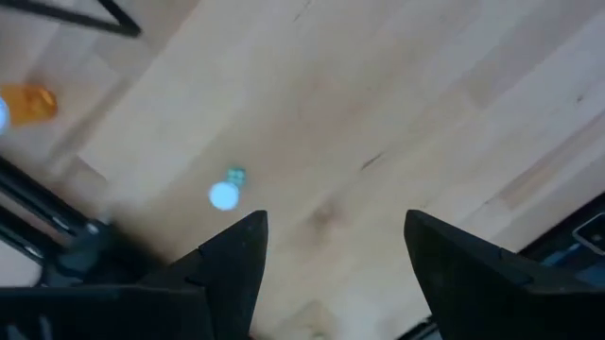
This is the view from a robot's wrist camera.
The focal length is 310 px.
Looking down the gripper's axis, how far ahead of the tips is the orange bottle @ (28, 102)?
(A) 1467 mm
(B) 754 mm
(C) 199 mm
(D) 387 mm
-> (C)
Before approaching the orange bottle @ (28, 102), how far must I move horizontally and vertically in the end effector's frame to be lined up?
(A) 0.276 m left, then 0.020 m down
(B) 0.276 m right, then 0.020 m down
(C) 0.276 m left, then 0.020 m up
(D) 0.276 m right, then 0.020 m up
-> (C)
